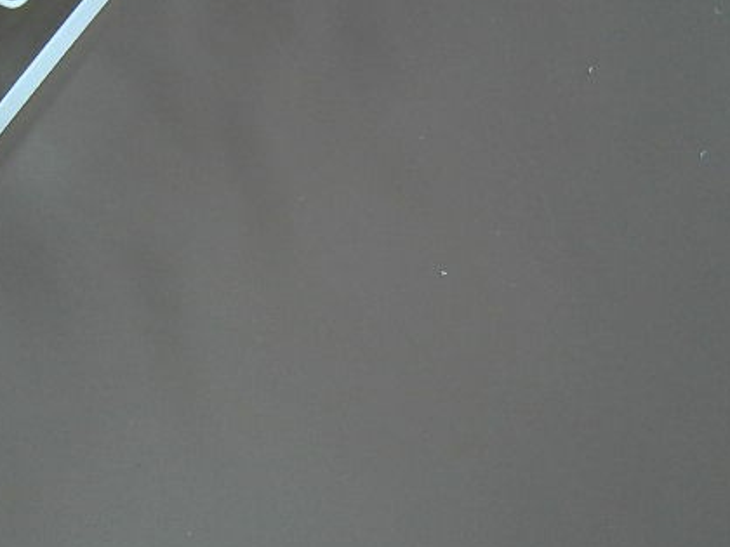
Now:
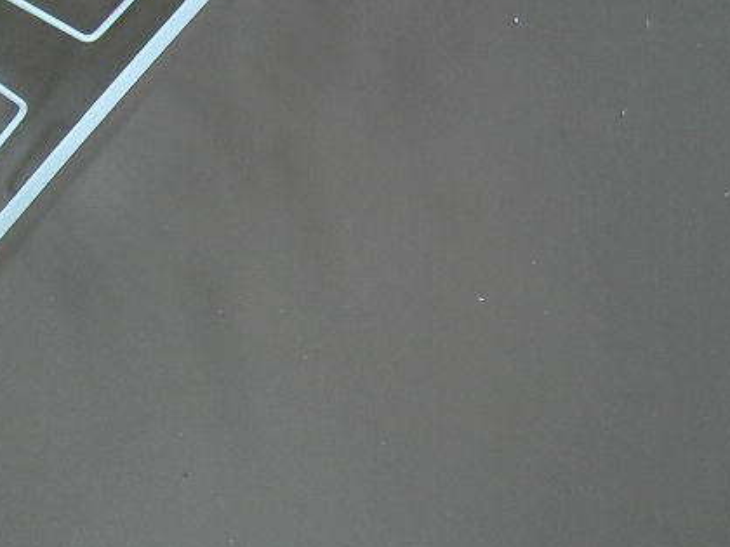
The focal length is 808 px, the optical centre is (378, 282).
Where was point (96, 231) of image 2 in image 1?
[32, 212]
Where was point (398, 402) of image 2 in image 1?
[359, 384]
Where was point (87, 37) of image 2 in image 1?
[12, 2]
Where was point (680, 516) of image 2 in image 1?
[656, 494]
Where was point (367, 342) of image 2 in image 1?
[324, 322]
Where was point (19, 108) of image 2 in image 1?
out of view
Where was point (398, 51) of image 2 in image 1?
[348, 8]
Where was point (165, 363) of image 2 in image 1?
[112, 351]
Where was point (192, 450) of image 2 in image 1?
[143, 441]
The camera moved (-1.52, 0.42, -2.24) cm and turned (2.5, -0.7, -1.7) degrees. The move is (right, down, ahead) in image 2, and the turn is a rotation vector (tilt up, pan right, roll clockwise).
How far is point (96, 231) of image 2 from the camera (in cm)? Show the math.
Same point in image 1: (32, 212)
Lens distortion: small
With the camera's turn undone = (32, 212) rotated by (-2.5, 0.7, 1.7) degrees = (46, 238)
Disparity in x = 46 - 96 = -50 px
Pixels from centre = 46 - 378 = -332 px
Depth = (focal length · move right - pixels from centre · move ahead) / disparity = (808 · (-1.52) - (-332) · (-2.24)) / (-50) = (-1228.16 - 743.68) / (-50) = -1971.84 / (-50) = 39.4 cm
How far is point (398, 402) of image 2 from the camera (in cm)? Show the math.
Same point in image 1: (359, 384)
Lens distortion: small
With the camera's turn undone = (359, 384) rotated by (-2.5, 0.7, 1.7) degrees = (365, 420)
Disparity in x = 365 - 398 = -33 px
Pixels from centre = 365 - 378 = -13 px
Depth = (focal length · move right - pixels from centre · move ahead) / disparity = (808 · (-1.52) - (-13) · (-2.24)) / (-33) = (-1228.16 - 29.12) / (-33) = -1257.28 / (-33) = 38.1 cm
